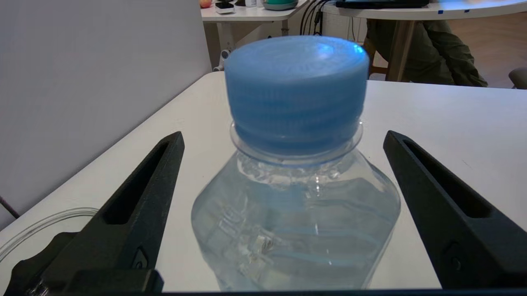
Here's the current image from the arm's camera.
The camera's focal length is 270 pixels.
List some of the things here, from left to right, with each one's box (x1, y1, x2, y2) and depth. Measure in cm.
1. white desk: [0, 72, 527, 291], 31.6 cm
2. white desk: [201, 0, 308, 51], 111.9 cm

